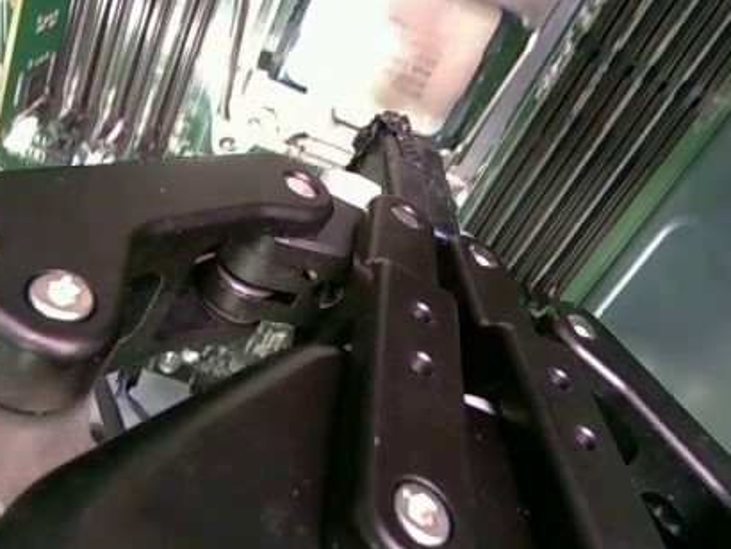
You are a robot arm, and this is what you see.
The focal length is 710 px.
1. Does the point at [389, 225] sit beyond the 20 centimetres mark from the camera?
No.
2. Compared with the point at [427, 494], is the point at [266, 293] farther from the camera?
Yes.
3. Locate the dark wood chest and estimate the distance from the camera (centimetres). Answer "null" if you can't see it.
null
